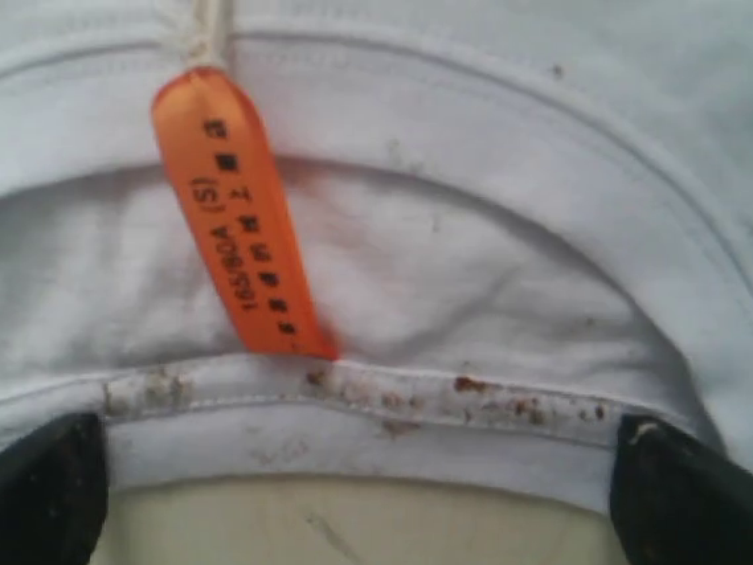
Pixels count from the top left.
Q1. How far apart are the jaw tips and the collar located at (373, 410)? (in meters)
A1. 0.011 meters.

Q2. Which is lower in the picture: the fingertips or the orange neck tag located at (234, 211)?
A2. The fingertips.

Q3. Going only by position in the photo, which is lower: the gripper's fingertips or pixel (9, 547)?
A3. Pixel (9, 547).

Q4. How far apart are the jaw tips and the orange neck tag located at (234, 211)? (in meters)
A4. 0.053 meters.

